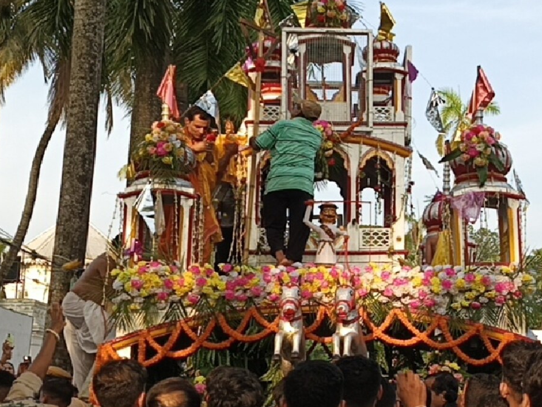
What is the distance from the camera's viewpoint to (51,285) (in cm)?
1514

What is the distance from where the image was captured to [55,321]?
6660 mm

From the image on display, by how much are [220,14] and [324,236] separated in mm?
7921

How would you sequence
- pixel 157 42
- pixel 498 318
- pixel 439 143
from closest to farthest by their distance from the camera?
pixel 498 318 → pixel 157 42 → pixel 439 143

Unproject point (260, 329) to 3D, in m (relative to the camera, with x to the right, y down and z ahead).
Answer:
(-0.13, 1.56, 13.07)

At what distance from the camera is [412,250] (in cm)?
1715

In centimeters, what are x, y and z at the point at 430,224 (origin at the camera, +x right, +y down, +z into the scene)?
(249, 33, 1636)

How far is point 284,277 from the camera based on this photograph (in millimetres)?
12854

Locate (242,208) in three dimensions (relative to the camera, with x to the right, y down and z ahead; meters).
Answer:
(-0.43, 0.07, 15.98)

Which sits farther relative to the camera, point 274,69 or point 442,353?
point 274,69

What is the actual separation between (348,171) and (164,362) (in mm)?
4158

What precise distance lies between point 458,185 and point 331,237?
1.91 meters

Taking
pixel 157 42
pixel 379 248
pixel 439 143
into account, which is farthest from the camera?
pixel 439 143

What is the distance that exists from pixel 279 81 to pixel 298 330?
632cm

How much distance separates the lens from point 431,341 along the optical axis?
42.7 ft

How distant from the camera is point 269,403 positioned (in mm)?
11501

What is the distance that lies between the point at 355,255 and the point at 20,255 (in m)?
32.9

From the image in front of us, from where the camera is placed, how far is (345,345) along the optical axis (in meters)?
12.3

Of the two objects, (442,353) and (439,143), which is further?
(439,143)

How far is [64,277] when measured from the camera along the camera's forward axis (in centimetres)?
1460

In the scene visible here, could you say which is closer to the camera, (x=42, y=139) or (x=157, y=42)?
(x=157, y=42)

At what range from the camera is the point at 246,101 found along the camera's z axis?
23425 mm

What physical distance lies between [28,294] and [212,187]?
45.3 m
